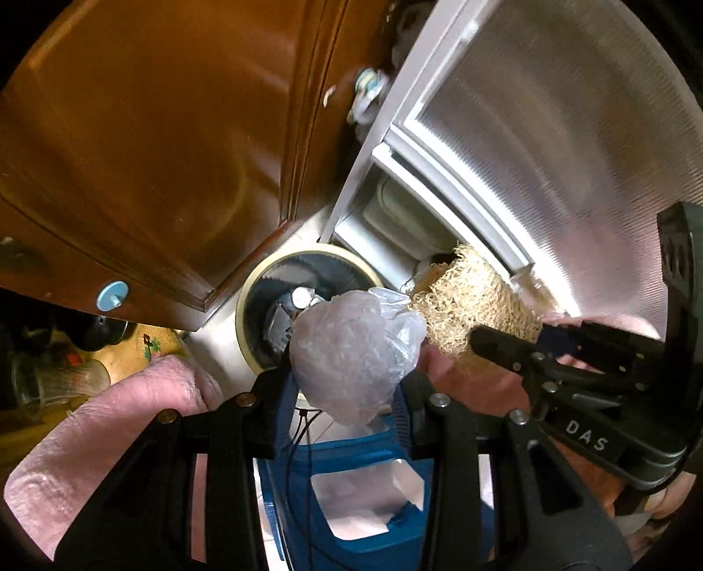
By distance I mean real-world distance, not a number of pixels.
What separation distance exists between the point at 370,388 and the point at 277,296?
1.681ft

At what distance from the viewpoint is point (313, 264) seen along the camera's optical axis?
0.474m

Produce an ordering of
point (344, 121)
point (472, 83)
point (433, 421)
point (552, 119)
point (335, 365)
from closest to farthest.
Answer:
point (433, 421), point (335, 365), point (552, 119), point (472, 83), point (344, 121)

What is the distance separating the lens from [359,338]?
9.7cm

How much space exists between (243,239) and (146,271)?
0.201 metres

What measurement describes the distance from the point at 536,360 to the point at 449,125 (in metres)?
0.239

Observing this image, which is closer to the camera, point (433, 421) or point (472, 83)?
point (433, 421)

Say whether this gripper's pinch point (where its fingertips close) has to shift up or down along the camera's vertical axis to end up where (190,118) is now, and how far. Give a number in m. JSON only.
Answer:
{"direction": "up", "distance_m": 0.141}

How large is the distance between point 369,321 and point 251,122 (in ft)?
0.656

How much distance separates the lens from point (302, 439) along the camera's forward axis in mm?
546

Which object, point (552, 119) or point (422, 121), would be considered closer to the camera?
point (552, 119)

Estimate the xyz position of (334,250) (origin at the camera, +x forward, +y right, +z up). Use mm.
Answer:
(414, -18, 42)

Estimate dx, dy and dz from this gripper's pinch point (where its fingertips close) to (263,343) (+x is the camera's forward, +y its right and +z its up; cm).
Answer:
(40.9, -17.2, -10.3)

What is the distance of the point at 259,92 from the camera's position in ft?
0.558

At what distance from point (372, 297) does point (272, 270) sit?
1.155 ft

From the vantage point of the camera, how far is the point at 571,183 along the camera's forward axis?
0.586ft

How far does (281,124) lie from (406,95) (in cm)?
13.0

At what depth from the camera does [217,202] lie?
261mm

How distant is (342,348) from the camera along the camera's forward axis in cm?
9.6

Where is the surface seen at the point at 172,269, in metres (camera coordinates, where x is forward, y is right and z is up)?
(0.276, -0.205, 0.010)

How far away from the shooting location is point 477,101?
0.194 meters

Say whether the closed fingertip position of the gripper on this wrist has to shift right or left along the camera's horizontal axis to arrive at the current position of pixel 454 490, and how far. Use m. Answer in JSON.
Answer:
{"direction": "right", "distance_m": 0.024}

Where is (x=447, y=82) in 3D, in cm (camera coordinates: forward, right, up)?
(19.8, 9.7, 18.8)

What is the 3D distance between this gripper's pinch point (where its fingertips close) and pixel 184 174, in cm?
18.2

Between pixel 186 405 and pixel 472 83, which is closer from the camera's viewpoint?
pixel 472 83

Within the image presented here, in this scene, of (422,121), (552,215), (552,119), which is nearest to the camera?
(552,119)

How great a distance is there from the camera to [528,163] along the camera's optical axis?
0.202 m
